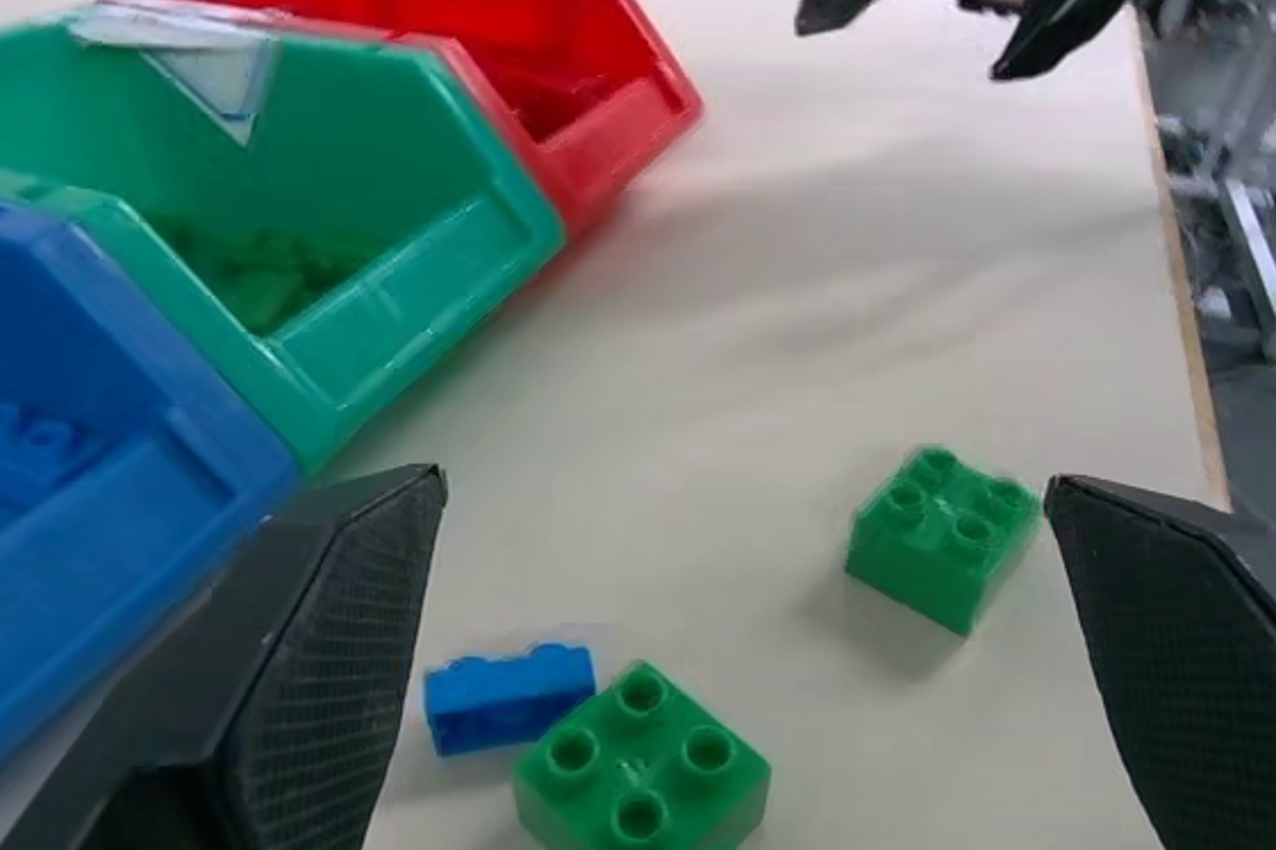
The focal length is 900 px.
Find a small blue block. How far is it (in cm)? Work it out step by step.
Pixel: (485, 703)
Edge pixels: (425, 712), (594, 683)
Apparent size = sqrt((594 - 425)^2 + (712 - 683)^2) = 171 px
Physical size ≈ 3.1 cm
Depth = focal length * physical size / apparent size = 900 * 3.1 / 171 = 16.3 cm
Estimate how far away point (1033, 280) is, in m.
0.310
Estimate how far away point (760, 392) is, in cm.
26.1
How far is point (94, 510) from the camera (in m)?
0.162
